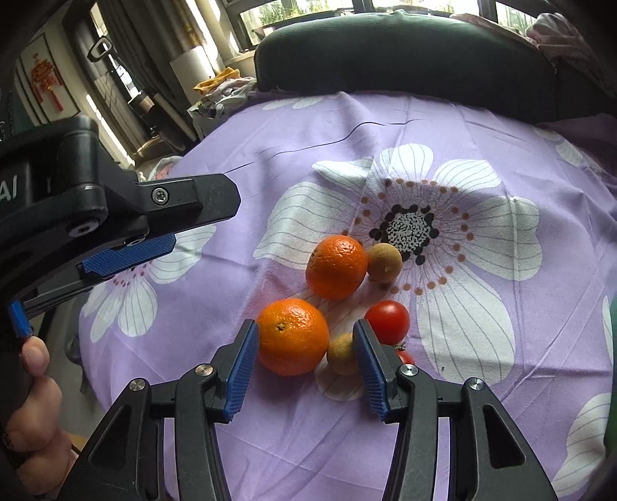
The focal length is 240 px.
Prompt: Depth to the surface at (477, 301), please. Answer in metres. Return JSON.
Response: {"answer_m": 0.132}

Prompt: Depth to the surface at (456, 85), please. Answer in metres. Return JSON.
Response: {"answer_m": 0.303}

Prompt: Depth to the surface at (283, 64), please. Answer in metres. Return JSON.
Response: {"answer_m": 0.429}

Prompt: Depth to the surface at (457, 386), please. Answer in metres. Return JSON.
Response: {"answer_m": 0.067}

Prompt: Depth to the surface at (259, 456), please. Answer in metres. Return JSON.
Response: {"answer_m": 0.104}

